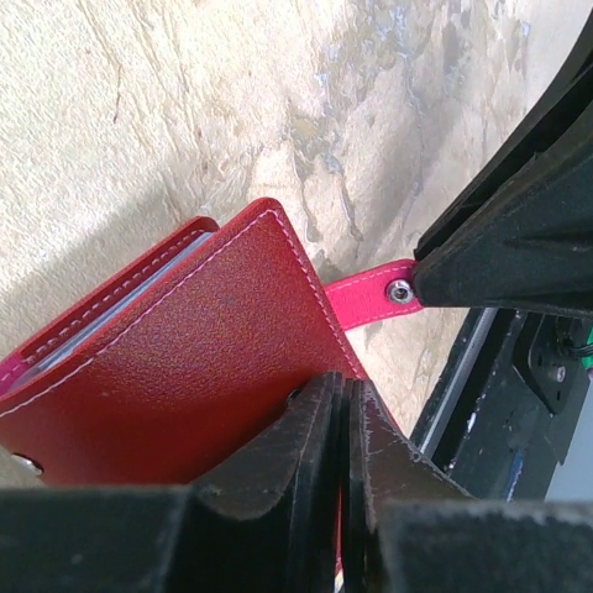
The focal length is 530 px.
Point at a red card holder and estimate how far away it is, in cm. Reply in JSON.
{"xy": [176, 382], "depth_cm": 11.7}
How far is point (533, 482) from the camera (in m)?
0.32
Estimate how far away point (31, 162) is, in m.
0.12
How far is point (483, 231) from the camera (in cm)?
15.7
